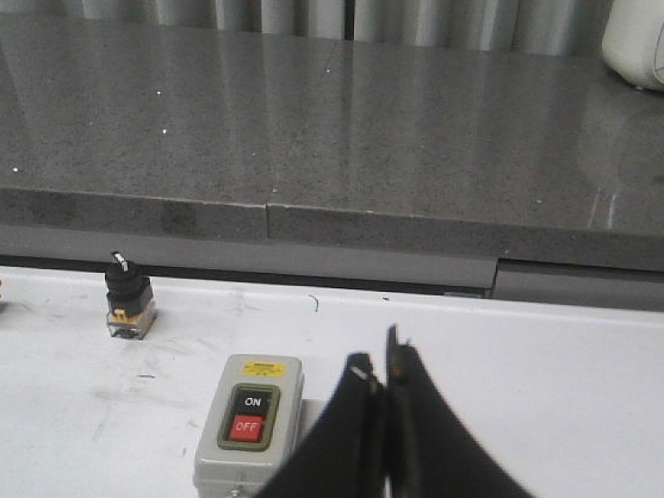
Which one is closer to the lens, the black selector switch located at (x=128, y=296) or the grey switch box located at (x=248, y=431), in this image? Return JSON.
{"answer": "grey switch box"}
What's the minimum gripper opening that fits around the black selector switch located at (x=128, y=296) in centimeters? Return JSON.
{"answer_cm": 3.8}
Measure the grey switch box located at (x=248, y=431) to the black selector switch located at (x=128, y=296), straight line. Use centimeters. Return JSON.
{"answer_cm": 18.7}
